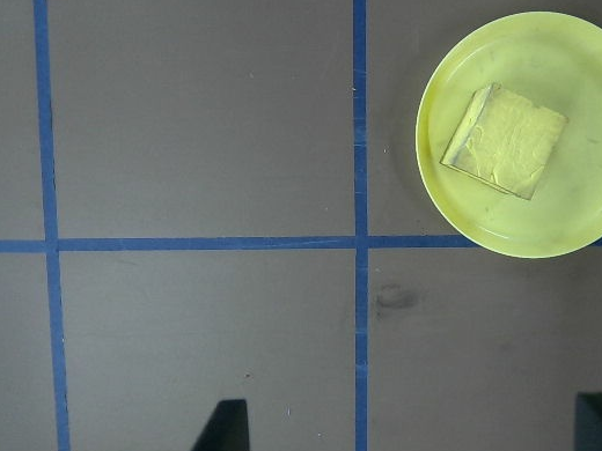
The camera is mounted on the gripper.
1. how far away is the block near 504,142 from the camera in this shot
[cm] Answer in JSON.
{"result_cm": 37.2}
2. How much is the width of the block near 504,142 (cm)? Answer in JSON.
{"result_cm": 6.5}
